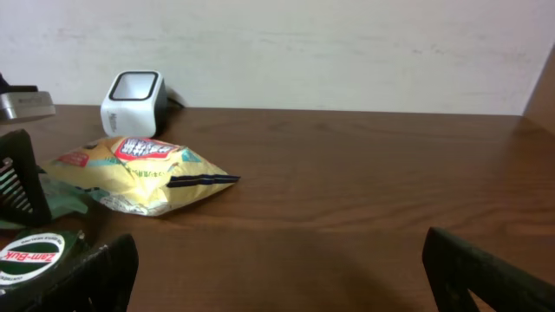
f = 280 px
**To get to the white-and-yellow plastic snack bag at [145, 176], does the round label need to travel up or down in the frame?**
up

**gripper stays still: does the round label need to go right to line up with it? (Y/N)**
Y

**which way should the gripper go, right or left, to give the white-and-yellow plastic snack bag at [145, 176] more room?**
right

